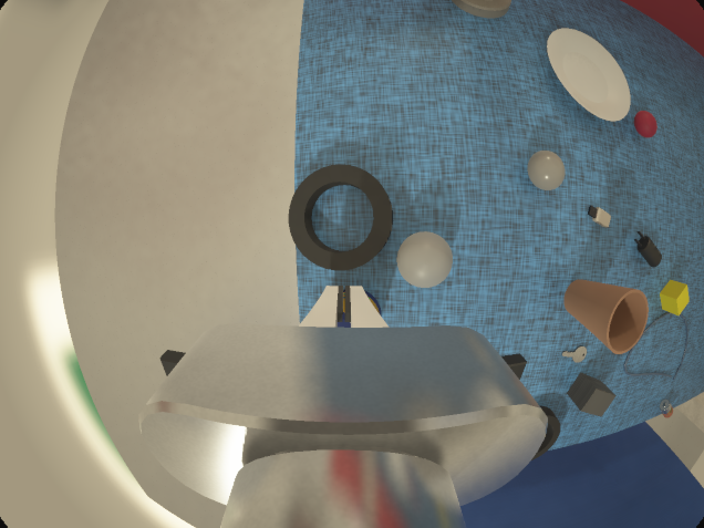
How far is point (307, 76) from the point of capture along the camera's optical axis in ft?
0.947

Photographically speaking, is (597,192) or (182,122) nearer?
(597,192)

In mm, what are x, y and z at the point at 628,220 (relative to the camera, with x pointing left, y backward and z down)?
(-372, -224, -58)

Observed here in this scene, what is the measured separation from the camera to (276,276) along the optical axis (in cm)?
130.4

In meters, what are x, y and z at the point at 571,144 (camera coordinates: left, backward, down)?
(-0.272, -0.232, -0.148)

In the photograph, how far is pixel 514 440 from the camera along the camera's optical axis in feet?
0.122

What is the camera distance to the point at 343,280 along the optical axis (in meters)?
0.315

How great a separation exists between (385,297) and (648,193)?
421 millimetres

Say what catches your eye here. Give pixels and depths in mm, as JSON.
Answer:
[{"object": "ball", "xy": [424, 259], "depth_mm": 238}, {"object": "key", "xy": [576, 353], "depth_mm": 260}, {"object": "cup", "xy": [600, 310], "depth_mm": 178}, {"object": "block", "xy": [590, 394], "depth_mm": 223}, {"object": "plug", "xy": [599, 216], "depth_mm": 229}, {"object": "charger", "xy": [649, 250], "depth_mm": 200}]

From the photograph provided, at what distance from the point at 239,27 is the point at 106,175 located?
64.41 inches

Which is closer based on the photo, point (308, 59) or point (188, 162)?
point (308, 59)

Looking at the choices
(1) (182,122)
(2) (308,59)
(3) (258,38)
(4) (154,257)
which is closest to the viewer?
(2) (308,59)

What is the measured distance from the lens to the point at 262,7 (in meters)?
1.106

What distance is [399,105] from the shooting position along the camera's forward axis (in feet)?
0.896

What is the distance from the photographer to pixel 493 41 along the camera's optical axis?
0.231 m

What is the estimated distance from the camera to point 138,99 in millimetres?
1391

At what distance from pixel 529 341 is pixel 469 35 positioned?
400mm

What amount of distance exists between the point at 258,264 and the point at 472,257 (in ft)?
3.940
